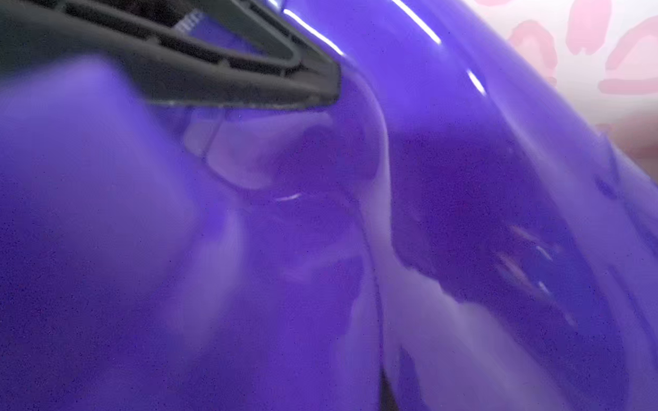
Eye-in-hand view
[request] Next, the distance between the spot at pixel (524, 14) and the spot at pixel (270, 377). (Unit: inches) Roughly is fine. Answer in a sentence.
[reply] distance from the spot at pixel (524, 14) to the spot at pixel (270, 377) is roughly 13 inches
[request] Which sits in front relative to the camera, the spot at pixel (338, 83) or the spot at pixel (600, 18)? Answer in a sentence.
[reply] Between the spot at pixel (338, 83) and the spot at pixel (600, 18), the one more in the foreground is the spot at pixel (338, 83).
[request] Does the camera see the spot at pixel (624, 114) from a shorter distance than the spot at pixel (308, 80)? Write 1 for yes and 0 for no.
[reply] 0
[request] Determine whether the spot at pixel (524, 14) is positioned farther from the camera than the spot at pixel (270, 377). Write 1 for yes and 0 for no.
[reply] 1
